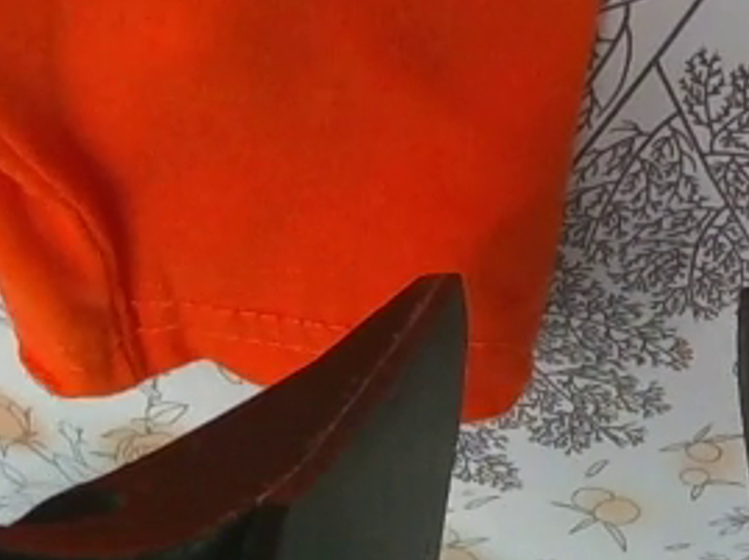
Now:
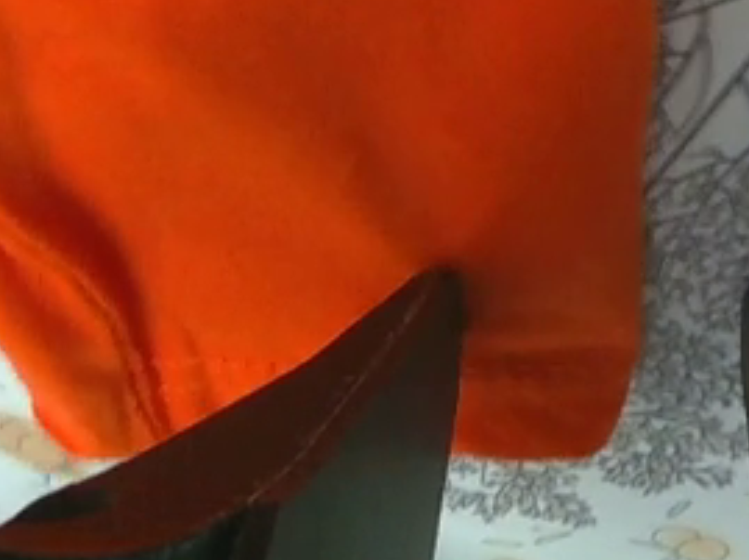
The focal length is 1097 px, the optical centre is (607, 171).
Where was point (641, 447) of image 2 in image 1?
[565, 406]
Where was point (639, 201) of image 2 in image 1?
[570, 171]
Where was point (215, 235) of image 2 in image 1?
[203, 194]
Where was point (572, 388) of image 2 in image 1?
[506, 343]
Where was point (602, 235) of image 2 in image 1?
[538, 199]
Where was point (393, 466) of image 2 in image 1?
on the gripper
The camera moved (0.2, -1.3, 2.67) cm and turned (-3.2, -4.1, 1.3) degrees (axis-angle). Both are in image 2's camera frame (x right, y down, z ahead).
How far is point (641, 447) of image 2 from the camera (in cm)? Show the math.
Match in image 1: (565, 406)
Lens distortion: small
Corrected for the turn = (565, 406) rotated by (3.2, 4.1, -1.3) degrees = (648, 343)
Parallax in y = 343 − 447 = -104 px
Pixels from centre = 343 − 171 = 172 px
Depth = (focal length × move down − pixels from centre × move ahead) / parallax = (1097 × (-1.3) − 172 × 2.67) / (-104) = (-1426.1 − 459.24) / (-104) = -1885.34 / (-104) = 18.1 cm
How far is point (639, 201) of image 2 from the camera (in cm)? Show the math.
Match in image 1: (570, 171)
Lens distortion: small
Corrected for the turn = (570, 171) rotated by (3.2, 4.1, -1.3) degrees = (648, 110)
Parallax in y = 110 − 201 = -91 px
Pixels from centre = 110 − 171 = -61 px
Depth = (focal length × move down − pixels from centre × move ahead) / parallax = (1097 × (-1.3) − (-61) × 2.67) / (-91) = (-1426.1 − (-162.87)) / (-91) = -1263.23 / (-91) = 13.9 cm
